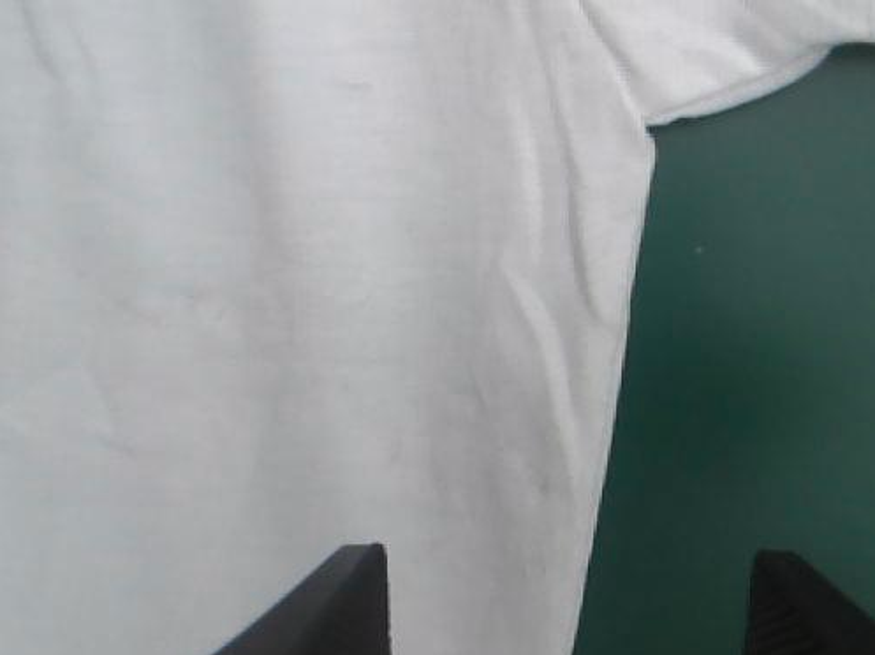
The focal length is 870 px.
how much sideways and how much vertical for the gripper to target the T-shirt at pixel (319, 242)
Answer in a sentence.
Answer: The in-plane displacement between the gripper axis and the T-shirt amounts to 5.1 centimetres to the left and 3.6 centimetres up.
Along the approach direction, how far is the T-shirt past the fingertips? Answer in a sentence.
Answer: The approach depth from the fingertips to the T-shirt is about 7.7 centimetres.
